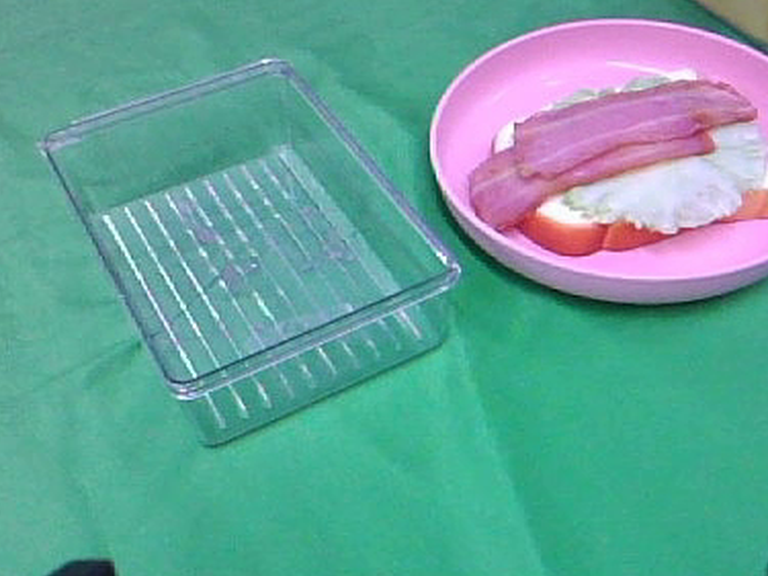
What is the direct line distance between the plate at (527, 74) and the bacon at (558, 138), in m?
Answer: Looks like 0.082 m.
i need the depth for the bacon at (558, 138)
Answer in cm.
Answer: Maybe 51.6 cm.
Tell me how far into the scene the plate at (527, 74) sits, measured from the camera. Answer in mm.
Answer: Estimated at 580 mm.
